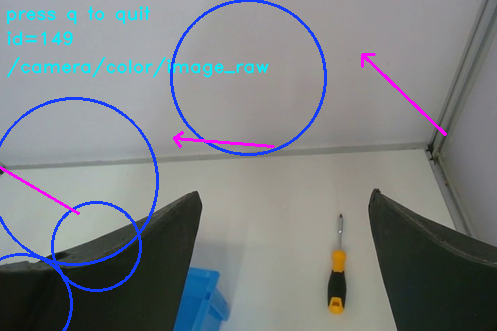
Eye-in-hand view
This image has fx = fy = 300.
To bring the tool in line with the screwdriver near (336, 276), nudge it right.
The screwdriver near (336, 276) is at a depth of 50.4 centimeters.
